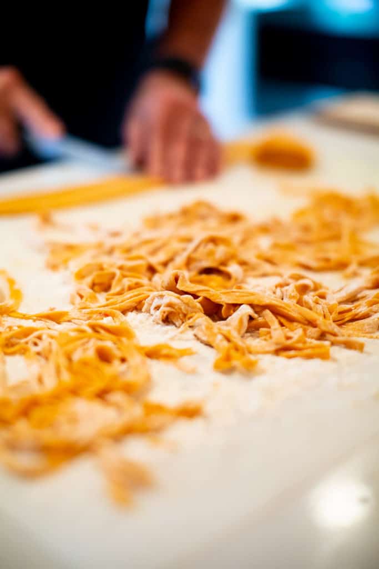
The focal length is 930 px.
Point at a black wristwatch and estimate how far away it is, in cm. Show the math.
Position in the image: (175, 69)
Endpoints: (145, 61), (200, 77)
Size in pixels = √((200 - 145)² + (77 - 61)²) = 57 px
True size ≈ 6.5 cm
Distance from the camera = focal length · true size / size in pixels = 930 · 6.5 / 57 = 106.1 cm
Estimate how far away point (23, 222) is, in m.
0.821
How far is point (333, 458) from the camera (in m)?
0.594
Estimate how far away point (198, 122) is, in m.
0.981
